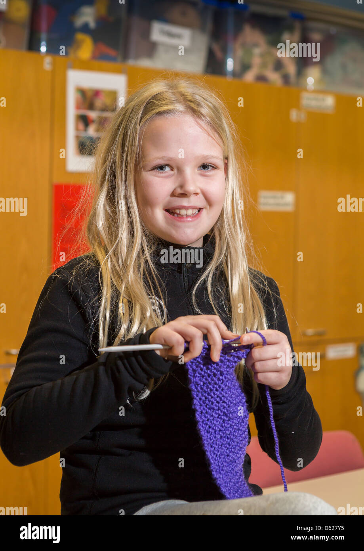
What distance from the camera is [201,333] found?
84 cm

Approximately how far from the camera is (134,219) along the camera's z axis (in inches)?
42.8

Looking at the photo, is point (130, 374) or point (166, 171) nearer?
point (130, 374)

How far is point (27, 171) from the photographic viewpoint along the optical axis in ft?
6.49

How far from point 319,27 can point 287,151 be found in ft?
2.55

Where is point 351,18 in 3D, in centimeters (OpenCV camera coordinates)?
(85, -128, 276)

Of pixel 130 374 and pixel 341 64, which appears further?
pixel 341 64

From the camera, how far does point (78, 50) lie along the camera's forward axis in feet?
7.23

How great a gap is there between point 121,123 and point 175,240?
28 cm

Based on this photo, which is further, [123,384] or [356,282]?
[356,282]

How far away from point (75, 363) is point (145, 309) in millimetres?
158

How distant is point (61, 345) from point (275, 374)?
373 mm

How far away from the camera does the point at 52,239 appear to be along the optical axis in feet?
6.66

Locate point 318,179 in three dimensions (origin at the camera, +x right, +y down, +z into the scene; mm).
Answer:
(626, -441, 2541)

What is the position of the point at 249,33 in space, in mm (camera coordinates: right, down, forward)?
(313, -1125, 2574)

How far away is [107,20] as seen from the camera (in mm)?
2256

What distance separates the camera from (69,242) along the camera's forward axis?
202cm

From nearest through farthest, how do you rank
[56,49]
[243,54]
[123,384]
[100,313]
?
[123,384]
[100,313]
[56,49]
[243,54]

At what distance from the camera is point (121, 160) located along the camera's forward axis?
111 centimetres

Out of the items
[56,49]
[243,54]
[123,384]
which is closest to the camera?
[123,384]

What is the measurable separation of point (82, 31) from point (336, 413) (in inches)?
80.3

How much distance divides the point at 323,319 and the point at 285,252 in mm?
382

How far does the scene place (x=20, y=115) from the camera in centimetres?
194
